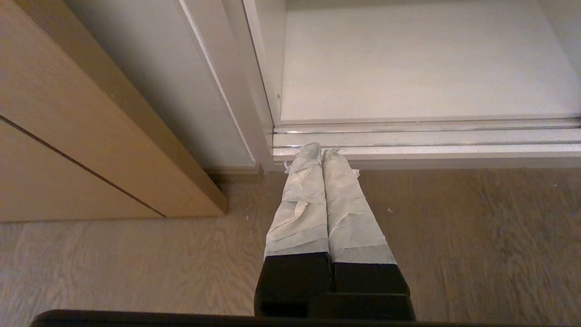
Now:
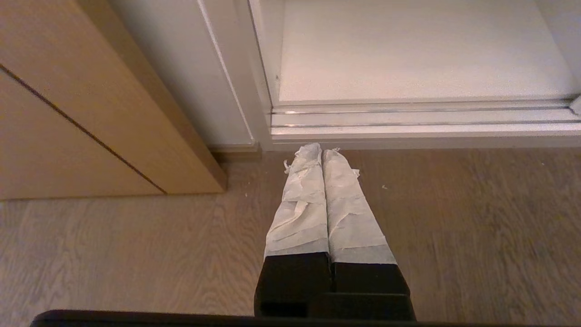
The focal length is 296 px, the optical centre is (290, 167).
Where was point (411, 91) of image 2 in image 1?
[417, 109]
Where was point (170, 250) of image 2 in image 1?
[169, 276]
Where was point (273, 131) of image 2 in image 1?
[275, 151]
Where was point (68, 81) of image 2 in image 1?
[57, 121]
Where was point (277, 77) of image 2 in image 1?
[278, 95]
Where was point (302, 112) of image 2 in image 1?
[305, 132]
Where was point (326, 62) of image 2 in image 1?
[329, 79]
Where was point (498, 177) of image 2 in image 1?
[509, 199]
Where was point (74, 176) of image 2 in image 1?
[69, 203]
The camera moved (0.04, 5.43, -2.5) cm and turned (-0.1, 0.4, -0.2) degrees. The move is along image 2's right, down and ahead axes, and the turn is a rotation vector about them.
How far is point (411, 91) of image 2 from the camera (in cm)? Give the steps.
Same point in image 1: (417, 109)
Lens distortion: small
Without the rotation = (417, 109) rotated by (0.1, -0.4, 0.2) degrees = (415, 109)
Parallax in y = 109 - 91 = 18 px
Pixels from centre = 109 - 167 = -58 px
Depth = (focal length * move down - pixels from centre * move ahead) / parallax = (296 * 5.43 - (-58) * (-2.5)) / 18 = (1607.28 - 145) / 18 = 1462.28 / 18 = 81.2 cm
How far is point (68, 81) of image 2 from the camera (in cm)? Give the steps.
Same point in image 1: (57, 121)
Lens distortion: small
Without the rotation = (57, 121) rotated by (0.1, -0.4, 0.2) degrees = (54, 119)
Parallax in y = 119 - 81 = 38 px
Pixels from centre = 119 - 167 = -48 px
Depth = (focal length * move down - pixels from centre * move ahead) / parallax = (296 * 5.43 - (-48) * (-2.5)) / 38 = (1607.28 - 120) / 38 = 1487.28 / 38 = 39.1 cm
